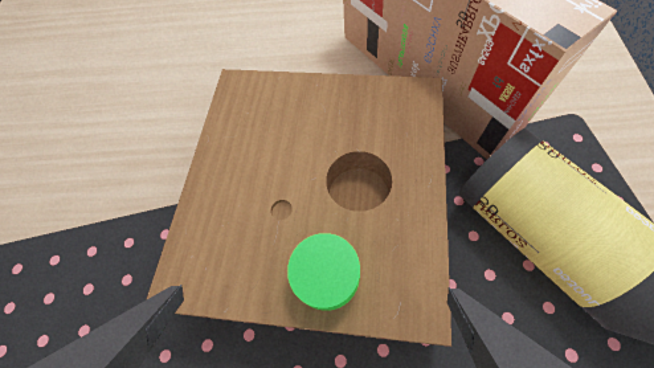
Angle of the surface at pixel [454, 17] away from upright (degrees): 0°
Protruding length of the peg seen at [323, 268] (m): 0.022 metres
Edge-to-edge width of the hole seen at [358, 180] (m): 0.048 metres
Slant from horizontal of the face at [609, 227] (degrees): 7°
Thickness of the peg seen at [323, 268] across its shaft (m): 0.043 metres
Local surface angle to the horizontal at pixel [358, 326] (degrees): 0°
